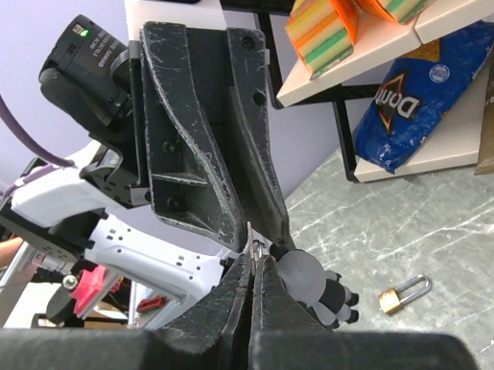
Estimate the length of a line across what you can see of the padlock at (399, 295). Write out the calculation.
Actual span ≈ 7.5 cm
Edges: (381, 307), (429, 278)
Span in the image = √((429 − 381)² + (307 − 278)²) = 56 px
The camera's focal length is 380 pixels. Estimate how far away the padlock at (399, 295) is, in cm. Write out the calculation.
Distance from the camera = focal length × actual span ÷ span in the image = 380 × 7.5 ÷ 56 = 50.9 cm
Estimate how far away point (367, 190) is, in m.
0.679
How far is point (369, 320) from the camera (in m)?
0.536
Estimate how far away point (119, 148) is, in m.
0.301
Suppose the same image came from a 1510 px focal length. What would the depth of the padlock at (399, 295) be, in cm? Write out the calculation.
Distance from the camera = focal length × actual span ÷ span in the image = 1510 × 7.5 ÷ 56 = 202.2 cm
